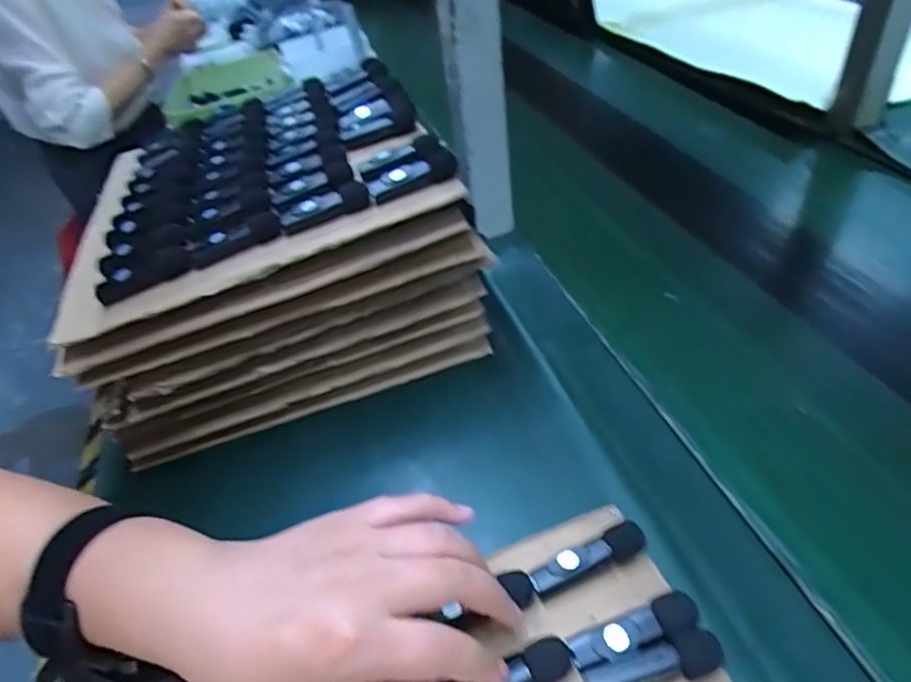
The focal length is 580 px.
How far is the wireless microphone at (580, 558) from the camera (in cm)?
31.2
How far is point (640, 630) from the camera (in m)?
0.27
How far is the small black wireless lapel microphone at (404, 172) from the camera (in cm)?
41.9
